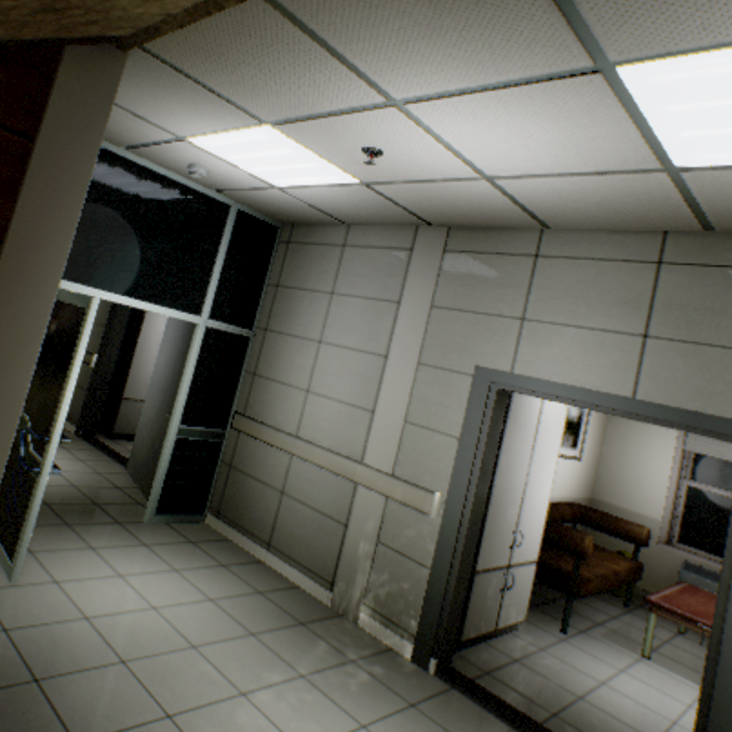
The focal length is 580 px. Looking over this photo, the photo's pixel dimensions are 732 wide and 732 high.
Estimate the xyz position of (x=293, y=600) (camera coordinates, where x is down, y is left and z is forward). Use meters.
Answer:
(1.87, 0.63, 4.98)

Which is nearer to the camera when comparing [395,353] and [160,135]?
[160,135]

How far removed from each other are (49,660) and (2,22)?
3.19 metres

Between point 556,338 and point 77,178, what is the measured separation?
3271 mm

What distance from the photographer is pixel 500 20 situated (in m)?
2.03

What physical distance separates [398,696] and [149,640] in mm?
1616

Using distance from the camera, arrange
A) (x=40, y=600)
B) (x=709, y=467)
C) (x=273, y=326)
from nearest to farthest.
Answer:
(x=40, y=600), (x=273, y=326), (x=709, y=467)

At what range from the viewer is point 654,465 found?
848 cm

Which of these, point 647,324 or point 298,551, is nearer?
point 647,324

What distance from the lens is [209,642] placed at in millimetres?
3944

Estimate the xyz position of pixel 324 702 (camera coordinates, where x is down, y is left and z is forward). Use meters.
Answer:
(1.95, 0.28, 3.71)

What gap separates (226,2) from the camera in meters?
2.06

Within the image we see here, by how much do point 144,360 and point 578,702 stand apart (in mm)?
6781

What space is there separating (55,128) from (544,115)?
229 cm

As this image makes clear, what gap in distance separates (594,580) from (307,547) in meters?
2.93

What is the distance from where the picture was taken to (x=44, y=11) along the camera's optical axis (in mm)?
1786

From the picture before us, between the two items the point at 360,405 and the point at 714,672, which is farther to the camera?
the point at 360,405

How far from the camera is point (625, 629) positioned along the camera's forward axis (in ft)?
22.5

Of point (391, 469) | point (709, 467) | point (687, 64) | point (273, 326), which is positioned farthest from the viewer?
point (709, 467)

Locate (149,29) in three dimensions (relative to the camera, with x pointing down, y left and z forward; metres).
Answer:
(-1.52, 0.98, 2.37)

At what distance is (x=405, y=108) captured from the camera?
9.48ft

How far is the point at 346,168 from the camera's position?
3.96 m

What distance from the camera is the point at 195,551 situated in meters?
5.35
